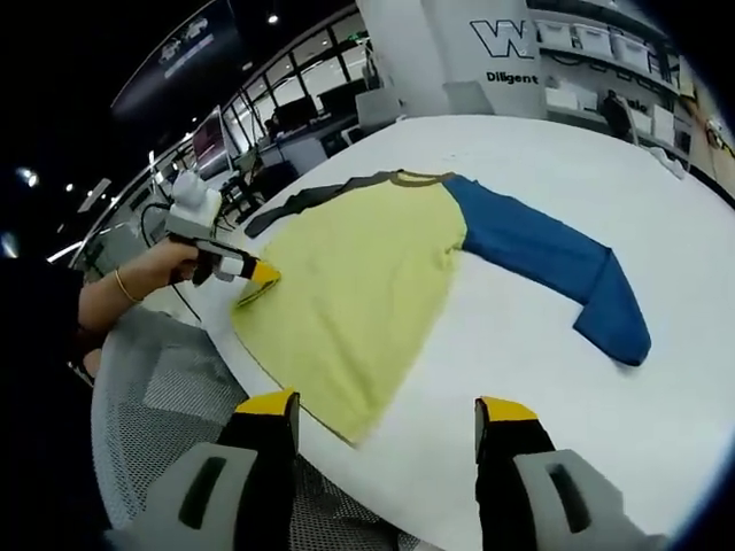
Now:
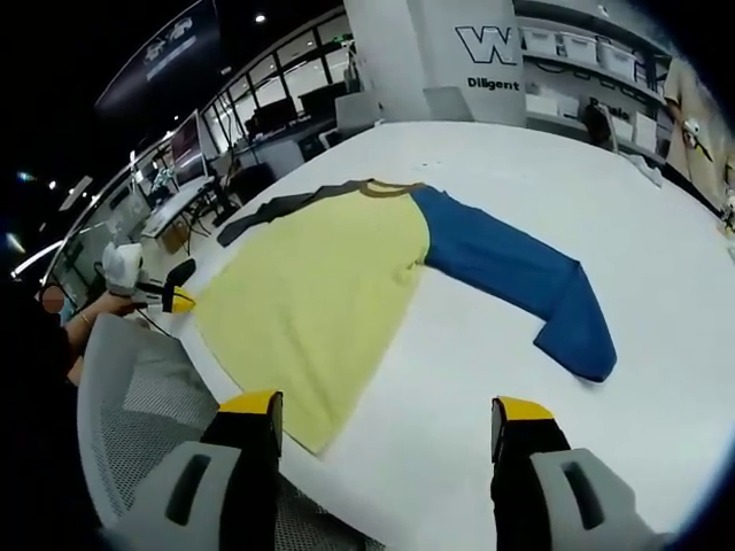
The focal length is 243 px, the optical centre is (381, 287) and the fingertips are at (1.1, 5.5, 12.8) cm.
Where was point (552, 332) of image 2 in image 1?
[589, 316]
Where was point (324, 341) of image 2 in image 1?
[362, 327]
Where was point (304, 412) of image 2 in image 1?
[342, 401]
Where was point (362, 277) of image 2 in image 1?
[399, 262]
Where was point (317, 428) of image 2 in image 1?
[355, 418]
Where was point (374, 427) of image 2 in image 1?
[413, 417]
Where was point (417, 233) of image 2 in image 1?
[452, 220]
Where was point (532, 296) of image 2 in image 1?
[569, 281]
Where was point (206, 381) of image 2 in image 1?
[234, 373]
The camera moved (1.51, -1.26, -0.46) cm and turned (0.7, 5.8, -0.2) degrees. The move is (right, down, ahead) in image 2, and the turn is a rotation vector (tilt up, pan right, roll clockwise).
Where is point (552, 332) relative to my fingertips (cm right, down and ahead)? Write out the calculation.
In image 1: (589, 316)
Lens distortion: large, but it mostly cancels out here
Without the rotation = (589, 316) rotated by (-0.7, -5.8, 0.2) degrees = (550, 317)
Parallax in y = 317 - 332 = -15 px
Pixels from centre = 317 - 287 = 30 px
Depth = (focal length · move down - pixels from centre · move ahead) / parallax = (243 · (-1.26) - 30 · (-0.46)) / (-15) = (-306.18 - (-13.8)) / (-15) = -292.38 / (-15) = 19.5 cm
Right of the camera ≈ 16.9 cm
Down from the camera ≈ 4.4 cm
Offset = (right, down, depth) - fingertips = (16.9, 4.4, 19.5) - (1.1, 5.5, 12.8) = (15.8, -1.1, 6.7) cm
Is that point where the fingertips would close? no
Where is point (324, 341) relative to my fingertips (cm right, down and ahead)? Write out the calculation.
In image 1: (362, 327)
Lens distortion: too large to triangulate
Depth ≈ 24.3 cm
Right of the camera ≈ -5.9 cm
Down from the camera ≈ 5.6 cm
Offset = (right, down, depth) - fingertips = (-5.9, 5.6, 24.3) - (1.1, 5.5, 12.8) = (-7.0, 0.1, 11.5) cm
Is that point where the fingertips would close? no
